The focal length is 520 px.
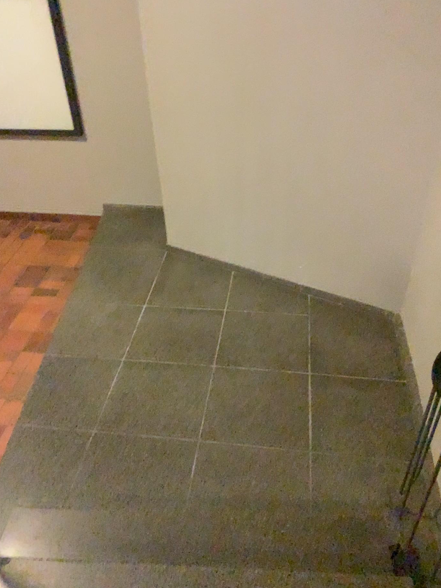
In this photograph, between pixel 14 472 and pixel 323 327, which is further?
pixel 323 327

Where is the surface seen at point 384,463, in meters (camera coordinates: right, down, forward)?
(0.82, 0.85, 2.59)

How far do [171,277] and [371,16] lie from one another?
2162 mm

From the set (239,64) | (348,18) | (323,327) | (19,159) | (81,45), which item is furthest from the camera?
(19,159)

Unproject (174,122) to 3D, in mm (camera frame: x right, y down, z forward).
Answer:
(-317, -1167, 3492)

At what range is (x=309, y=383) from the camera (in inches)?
119

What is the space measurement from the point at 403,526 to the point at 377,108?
2.06 m

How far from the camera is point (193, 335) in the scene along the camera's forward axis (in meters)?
3.39

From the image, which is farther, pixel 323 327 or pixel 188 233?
pixel 188 233

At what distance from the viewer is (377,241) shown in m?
3.19

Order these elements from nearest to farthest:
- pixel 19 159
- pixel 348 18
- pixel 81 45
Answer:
1. pixel 348 18
2. pixel 81 45
3. pixel 19 159

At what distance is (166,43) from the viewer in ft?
10.5

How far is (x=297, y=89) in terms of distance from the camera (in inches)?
115

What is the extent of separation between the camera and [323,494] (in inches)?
95.2

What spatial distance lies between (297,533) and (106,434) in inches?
45.2

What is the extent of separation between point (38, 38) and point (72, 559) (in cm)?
370

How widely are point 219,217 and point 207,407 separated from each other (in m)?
1.47

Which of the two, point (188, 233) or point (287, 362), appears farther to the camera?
point (188, 233)

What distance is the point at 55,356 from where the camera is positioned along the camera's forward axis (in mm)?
3258

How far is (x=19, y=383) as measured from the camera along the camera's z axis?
3283 millimetres

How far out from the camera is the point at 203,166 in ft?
11.7

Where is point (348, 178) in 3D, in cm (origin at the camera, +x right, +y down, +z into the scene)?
(76, -69, 306)

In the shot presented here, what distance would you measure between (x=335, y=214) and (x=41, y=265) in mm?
2539
